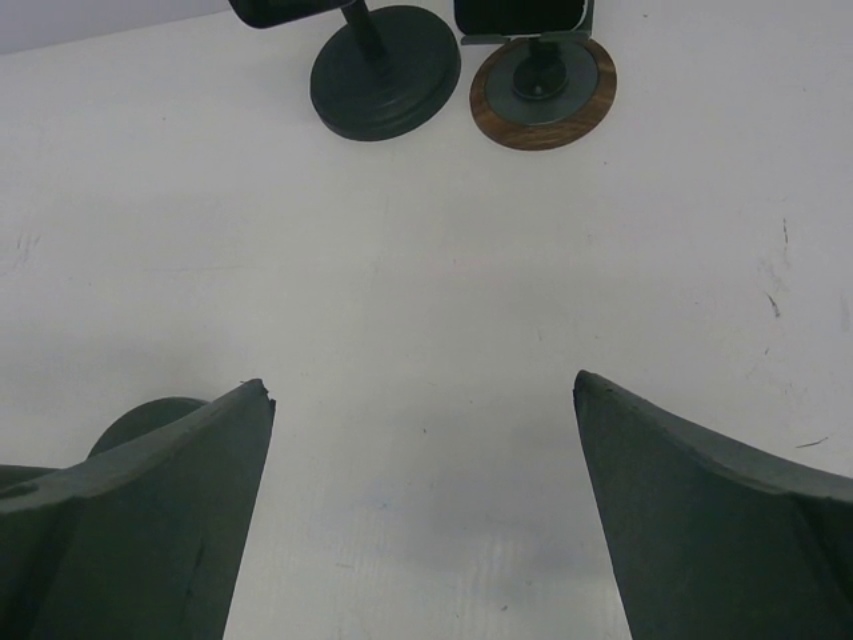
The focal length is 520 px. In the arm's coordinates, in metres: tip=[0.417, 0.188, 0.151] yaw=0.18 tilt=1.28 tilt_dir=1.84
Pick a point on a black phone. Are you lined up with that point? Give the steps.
Black phone: pixel (493, 26)
Going straight down, the gripper lands at: (497, 456)
Offset right in the picture: about 0.020 m
Offset up in the picture: about 0.213 m
Picture right, in the arm's axes = (cos(yaw), sin(yaw)) = (cos(0.18), sin(0.18)) = (0.984, 0.179)
Picture up, in the arm's axes = (-sin(yaw), cos(yaw)) = (-0.179, 0.984)
Move = offset right * picture right + offset up * picture up = 0.020 * (0.984, 0.179) + 0.213 * (-0.179, 0.984) = (-0.018, 0.213) m
New position = tip + move = (0.417, 0.188) + (-0.018, 0.213) = (0.399, 0.401) m
Length of the move = sqrt((-0.018)^2 + 0.213^2) = 0.214 m
Lined up (within 0.02 m)? 0.214 >= 0.02, so no
